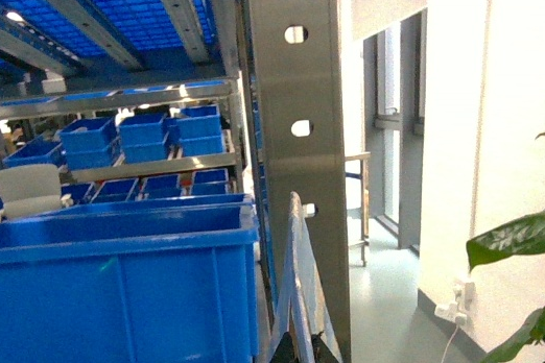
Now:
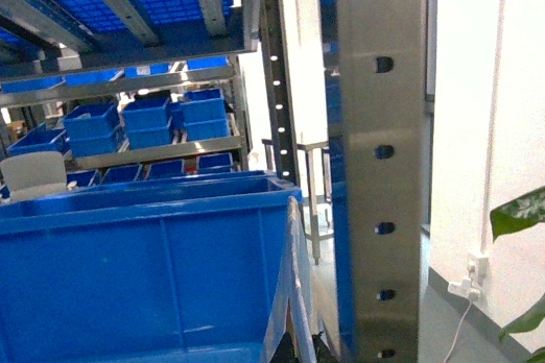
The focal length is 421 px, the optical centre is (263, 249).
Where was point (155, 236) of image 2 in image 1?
[107, 272]
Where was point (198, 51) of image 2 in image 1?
[182, 77]
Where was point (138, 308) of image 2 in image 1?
[91, 342]
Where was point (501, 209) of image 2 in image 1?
[476, 240]
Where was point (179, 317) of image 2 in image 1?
[131, 353]
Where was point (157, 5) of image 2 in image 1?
[139, 33]
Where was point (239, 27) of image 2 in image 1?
[220, 56]
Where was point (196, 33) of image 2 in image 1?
[179, 60]
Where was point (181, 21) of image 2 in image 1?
[164, 48]
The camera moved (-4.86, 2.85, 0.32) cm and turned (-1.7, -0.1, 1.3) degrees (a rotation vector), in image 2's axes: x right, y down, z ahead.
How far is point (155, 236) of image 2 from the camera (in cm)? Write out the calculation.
Same point in image 1: (107, 272)
Lens distortion: small
With the camera's turn undone = (107, 272) rotated by (1.7, 0.1, -1.3) degrees = (108, 263)
Disparity in x = 108 - 155 = -47 px
Pixels from centre = 108 - 263 = -155 px
Depth = (focal length * move right - pixels from centre * move ahead) / disparity = (421 * (-4.86) - (-155) * 0.32) / (-47) = (-2046.06 - (-49.6)) / (-47) = -1996.46 / (-47) = 42.5 cm
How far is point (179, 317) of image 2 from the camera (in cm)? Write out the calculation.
Same point in image 1: (131, 353)
Lens distortion: small
With the camera's turn undone = (131, 353) rotated by (1.7, 0.1, -1.3) degrees = (135, 343)
Disparity in x = 135 - 179 = -44 px
Pixels from centre = 135 - 263 = -128 px
Depth = (focal length * move right - pixels from centre * move ahead) / disparity = (421 * (-4.86) - (-128) * 0.32) / (-44) = (-2046.06 - (-40.96)) / (-44) = -2005.1 / (-44) = 45.6 cm
